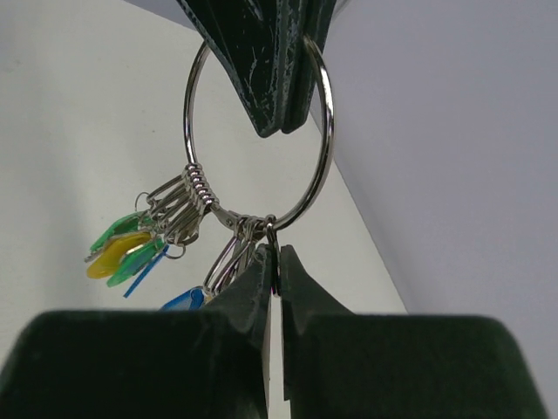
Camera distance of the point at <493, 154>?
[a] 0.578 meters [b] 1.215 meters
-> a
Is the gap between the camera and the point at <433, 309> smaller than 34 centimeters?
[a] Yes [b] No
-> b
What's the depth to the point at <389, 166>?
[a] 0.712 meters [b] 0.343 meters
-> a
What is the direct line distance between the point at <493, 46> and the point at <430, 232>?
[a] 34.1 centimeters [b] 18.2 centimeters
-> a
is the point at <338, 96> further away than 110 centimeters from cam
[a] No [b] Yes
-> a
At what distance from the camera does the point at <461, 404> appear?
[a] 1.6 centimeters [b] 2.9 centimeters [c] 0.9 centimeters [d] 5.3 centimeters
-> b
